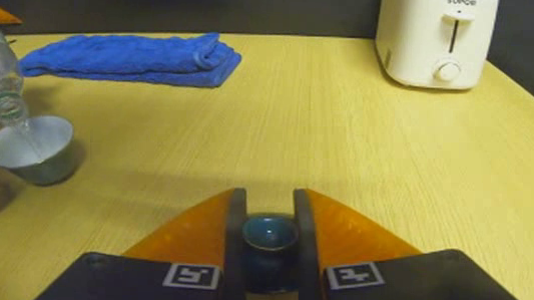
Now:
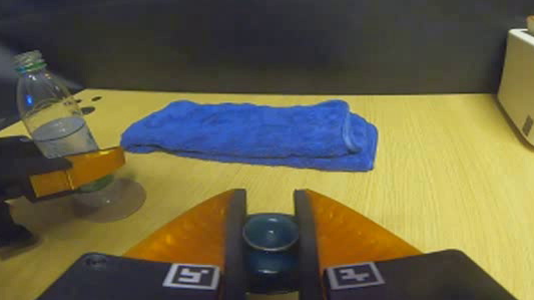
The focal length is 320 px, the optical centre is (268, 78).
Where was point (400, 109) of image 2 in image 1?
[271, 44]
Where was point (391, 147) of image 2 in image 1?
[247, 71]
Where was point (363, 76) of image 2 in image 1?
[239, 15]
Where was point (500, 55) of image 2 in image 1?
[377, 1]
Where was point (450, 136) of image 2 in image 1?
[309, 67]
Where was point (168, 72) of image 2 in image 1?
[73, 14]
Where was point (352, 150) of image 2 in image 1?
[202, 66]
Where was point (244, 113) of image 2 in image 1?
[124, 43]
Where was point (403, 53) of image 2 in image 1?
out of view
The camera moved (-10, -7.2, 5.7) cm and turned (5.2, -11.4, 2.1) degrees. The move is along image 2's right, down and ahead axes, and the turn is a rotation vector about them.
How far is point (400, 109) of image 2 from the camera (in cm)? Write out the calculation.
Match in image 1: (271, 44)
Lens distortion: too large to triangulate
Depth by eye ~ 47.6 cm
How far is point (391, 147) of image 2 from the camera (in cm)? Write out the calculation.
Match in image 1: (247, 71)
Lens distortion: too large to triangulate
Depth by eye ~ 38.4 cm
